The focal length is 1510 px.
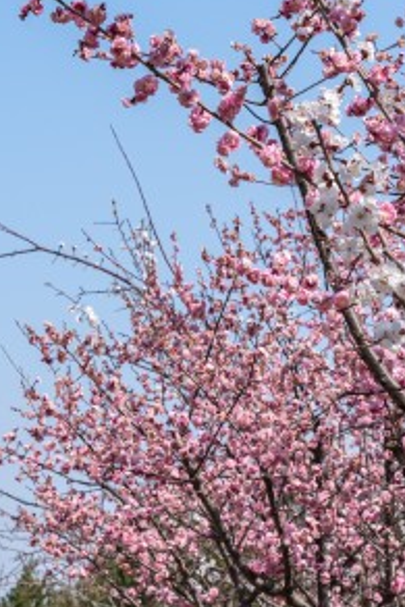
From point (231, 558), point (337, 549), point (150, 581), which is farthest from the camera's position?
point (150, 581)

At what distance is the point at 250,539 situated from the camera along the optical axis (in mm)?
10326

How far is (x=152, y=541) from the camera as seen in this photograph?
11.2 metres

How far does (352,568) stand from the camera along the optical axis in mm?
9494

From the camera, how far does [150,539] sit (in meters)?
11.2

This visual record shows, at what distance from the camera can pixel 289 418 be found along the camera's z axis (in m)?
9.41

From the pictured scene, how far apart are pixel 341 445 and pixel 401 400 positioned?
19.2 ft

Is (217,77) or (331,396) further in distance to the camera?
(331,396)

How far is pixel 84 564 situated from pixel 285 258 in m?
6.68

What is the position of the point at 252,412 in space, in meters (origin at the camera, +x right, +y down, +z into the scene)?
(0.31, 0.69, 9.48)

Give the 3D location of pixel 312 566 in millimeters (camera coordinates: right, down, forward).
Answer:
(672, 1605, 9155)

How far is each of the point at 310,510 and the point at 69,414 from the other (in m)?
2.91

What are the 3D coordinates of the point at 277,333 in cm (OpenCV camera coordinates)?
(50, 20, 1008)

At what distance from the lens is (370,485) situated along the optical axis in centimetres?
934

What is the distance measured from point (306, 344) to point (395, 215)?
5001 millimetres

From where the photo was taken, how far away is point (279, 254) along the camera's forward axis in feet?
21.6

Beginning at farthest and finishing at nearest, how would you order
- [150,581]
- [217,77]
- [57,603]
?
[57,603] → [150,581] → [217,77]

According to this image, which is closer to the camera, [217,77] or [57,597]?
[217,77]

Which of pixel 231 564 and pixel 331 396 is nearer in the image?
pixel 231 564

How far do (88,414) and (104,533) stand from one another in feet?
3.13

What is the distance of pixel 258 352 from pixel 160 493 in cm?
116

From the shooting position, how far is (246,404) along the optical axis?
991cm

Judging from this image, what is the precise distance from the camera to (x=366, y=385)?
8140mm
